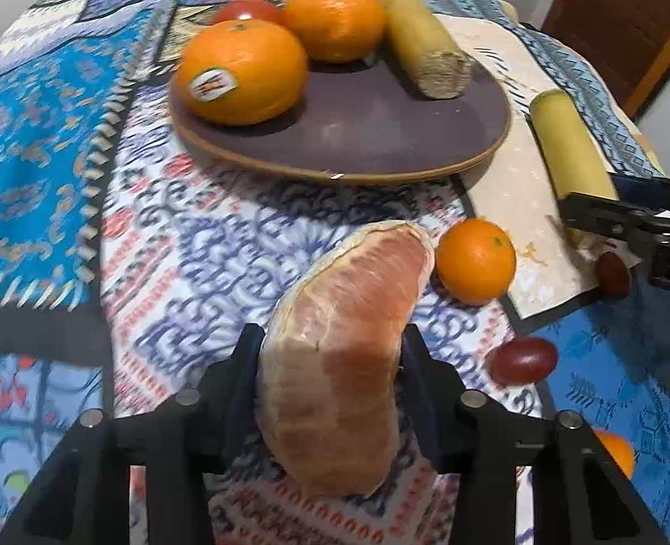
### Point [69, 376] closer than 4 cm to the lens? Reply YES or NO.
NO

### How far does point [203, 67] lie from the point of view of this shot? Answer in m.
0.113

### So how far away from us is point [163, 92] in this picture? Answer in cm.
16.3

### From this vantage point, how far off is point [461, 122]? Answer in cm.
15.6

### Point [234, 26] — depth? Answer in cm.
11.8

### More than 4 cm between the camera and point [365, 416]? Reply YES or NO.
YES

